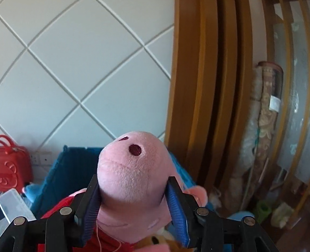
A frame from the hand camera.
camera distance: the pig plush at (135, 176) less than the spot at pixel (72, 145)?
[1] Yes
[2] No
[1] Yes
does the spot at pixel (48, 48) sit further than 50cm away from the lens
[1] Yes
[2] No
[1] Yes
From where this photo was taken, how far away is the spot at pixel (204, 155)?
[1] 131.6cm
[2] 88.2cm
[2] 88.2cm
